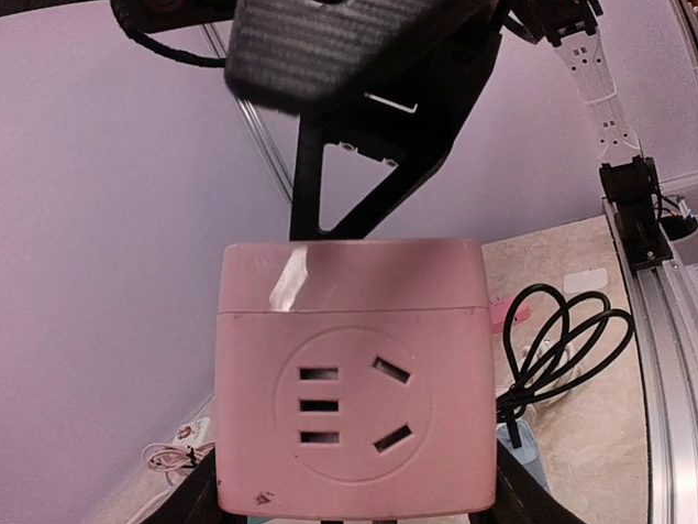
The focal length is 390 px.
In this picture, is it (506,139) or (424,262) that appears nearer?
(424,262)

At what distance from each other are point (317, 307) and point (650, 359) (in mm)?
395

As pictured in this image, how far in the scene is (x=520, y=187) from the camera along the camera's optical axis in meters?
0.766

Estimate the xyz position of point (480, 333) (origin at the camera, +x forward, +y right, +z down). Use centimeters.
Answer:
(7.4, 2.6, 1.4)

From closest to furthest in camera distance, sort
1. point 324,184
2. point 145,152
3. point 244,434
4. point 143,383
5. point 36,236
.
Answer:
point 244,434, point 36,236, point 143,383, point 145,152, point 324,184

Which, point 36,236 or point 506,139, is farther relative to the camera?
point 506,139

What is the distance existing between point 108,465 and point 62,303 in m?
0.294

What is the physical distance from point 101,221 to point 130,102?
0.282 m

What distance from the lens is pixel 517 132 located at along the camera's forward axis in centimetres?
71.5

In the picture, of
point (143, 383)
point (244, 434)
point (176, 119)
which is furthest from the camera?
point (176, 119)

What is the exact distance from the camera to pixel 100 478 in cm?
50.5

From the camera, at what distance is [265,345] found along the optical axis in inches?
2.97

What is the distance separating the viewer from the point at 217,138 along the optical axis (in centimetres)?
89.2

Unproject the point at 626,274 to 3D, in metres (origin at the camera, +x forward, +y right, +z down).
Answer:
(0.445, 0.385, 0.017)

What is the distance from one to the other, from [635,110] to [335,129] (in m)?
0.749

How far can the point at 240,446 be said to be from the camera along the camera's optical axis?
0.070 m

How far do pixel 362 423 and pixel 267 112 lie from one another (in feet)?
3.376

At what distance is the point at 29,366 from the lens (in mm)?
465

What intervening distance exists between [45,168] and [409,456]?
764 millimetres

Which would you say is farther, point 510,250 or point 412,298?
point 510,250

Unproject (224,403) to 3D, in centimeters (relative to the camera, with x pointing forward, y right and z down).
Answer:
(7.3, -2.5, 2.9)

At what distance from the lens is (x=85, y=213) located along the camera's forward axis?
0.600 m

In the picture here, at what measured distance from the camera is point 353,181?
958 millimetres
